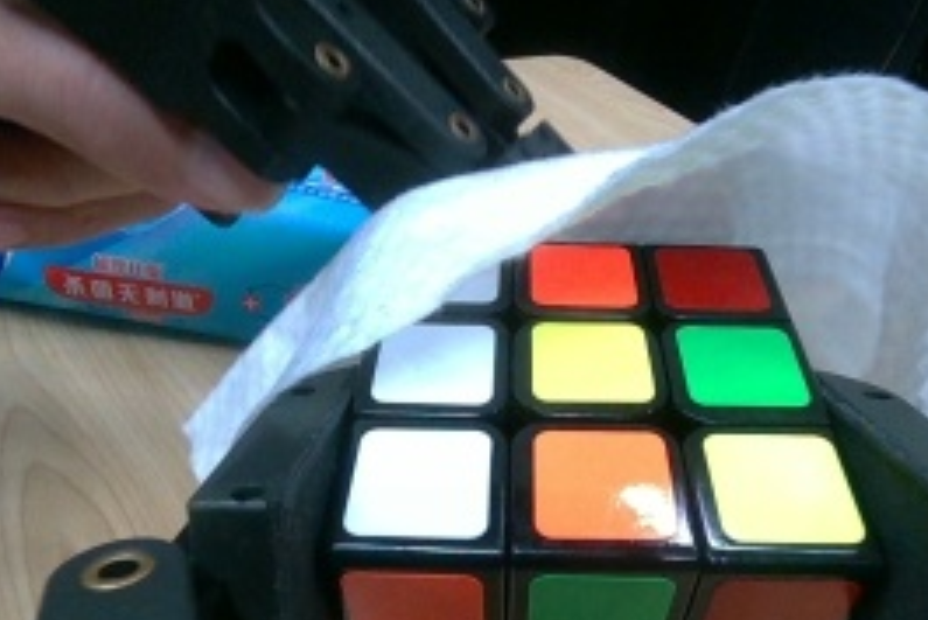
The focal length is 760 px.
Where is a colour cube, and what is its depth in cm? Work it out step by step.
Position in the image: (604, 555)
Opposite edges: (340, 495), (858, 520)
Size in pixels = sqrt((858 - 340)^2 + (520 - 495)^2) = 519 px
True size: about 5.5 cm
Distance = focal length * true size / size in pixels = 760 * 5.5 / 519 = 8.1 cm
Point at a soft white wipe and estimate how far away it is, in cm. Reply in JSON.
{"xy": [779, 183], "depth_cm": 12.2}
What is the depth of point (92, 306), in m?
0.282
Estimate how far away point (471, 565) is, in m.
0.078
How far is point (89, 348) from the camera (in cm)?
28.4
